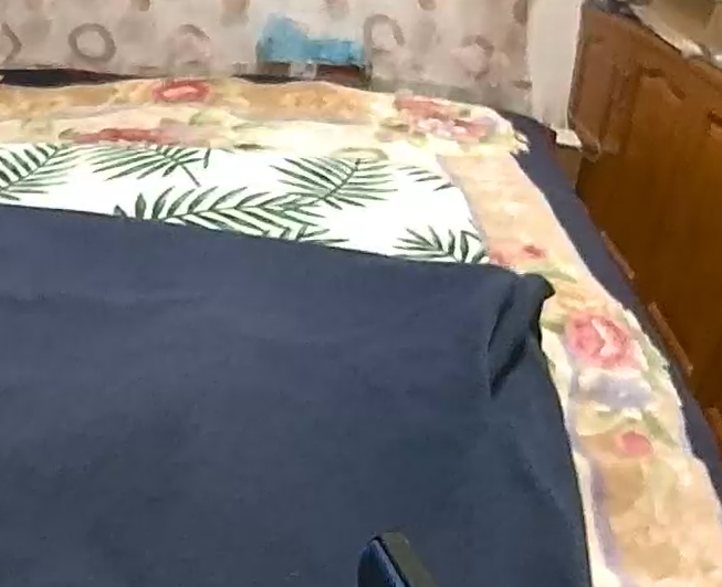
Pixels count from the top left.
Query: Say the depth of pixel column 419, row 62. [cm] A rough figure will do. Say it as you would aloud.
Result: Two hundred nine centimetres
Query: Tell me the distance between the camera and pixel column 247, row 138. [cm] A rough figure will do. Say it as you would aloud.
Result: One hundred twenty-three centimetres
Query: Which would the camera see as farther away: pixel column 691, row 511 or pixel column 563, row 346?
Result: Pixel column 563, row 346
Query: In terms of depth, which comes first from the camera: pixel column 222, row 532 or pixel column 396, row 554?
Result: Pixel column 396, row 554
Query: How much distance separates the camera from pixel column 439, row 132? [cm] A rough figure will do. Say it as you would aloud.
Result: One hundred thirty-seven centimetres
